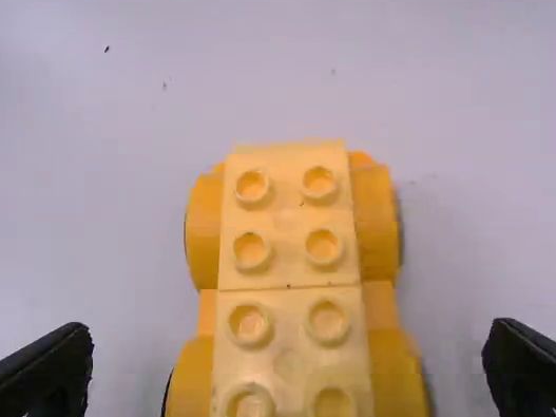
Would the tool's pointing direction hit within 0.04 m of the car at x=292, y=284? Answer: yes
